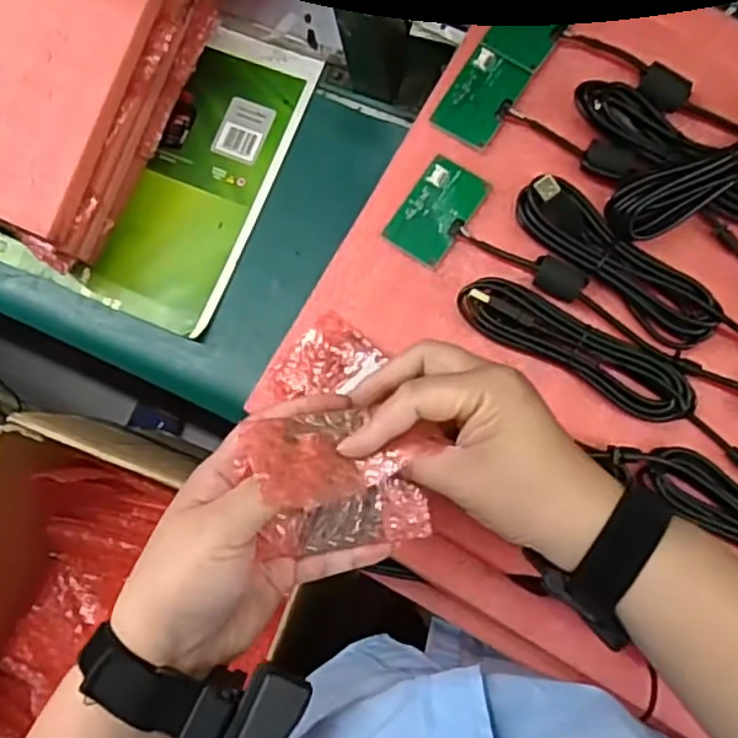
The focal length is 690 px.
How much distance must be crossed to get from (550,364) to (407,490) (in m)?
0.147

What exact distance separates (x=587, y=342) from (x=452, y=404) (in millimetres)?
150

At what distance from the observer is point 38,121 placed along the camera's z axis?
553 mm

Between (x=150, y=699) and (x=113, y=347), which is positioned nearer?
(x=150, y=699)

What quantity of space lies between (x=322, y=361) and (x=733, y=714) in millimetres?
289

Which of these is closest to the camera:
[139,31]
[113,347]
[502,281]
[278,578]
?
[278,578]

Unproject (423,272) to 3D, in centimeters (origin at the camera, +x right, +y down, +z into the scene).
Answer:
(3.7, -6.5, 47.1)

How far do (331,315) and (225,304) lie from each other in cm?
19.6

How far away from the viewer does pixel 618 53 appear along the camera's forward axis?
0.455 m

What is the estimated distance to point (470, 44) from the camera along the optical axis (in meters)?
0.486

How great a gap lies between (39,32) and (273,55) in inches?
7.86

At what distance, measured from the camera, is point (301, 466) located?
13.30 inches

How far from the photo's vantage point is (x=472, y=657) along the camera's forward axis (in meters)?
0.488

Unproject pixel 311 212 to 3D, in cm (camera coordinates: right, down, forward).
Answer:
(-5.2, -14.2, 62.9)

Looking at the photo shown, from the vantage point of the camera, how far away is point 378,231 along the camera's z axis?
0.480 meters

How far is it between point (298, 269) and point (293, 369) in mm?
187

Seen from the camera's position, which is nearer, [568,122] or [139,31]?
[568,122]

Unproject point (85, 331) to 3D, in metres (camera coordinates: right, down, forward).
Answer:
(-0.258, -0.034, 0.632)

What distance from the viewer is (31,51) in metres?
0.554

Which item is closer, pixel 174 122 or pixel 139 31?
pixel 139 31

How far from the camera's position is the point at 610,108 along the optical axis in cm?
44.8

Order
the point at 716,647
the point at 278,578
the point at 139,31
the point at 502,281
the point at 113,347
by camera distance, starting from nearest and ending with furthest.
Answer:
the point at 716,647 < the point at 278,578 < the point at 502,281 < the point at 139,31 < the point at 113,347

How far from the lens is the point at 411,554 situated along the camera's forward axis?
1.566ft
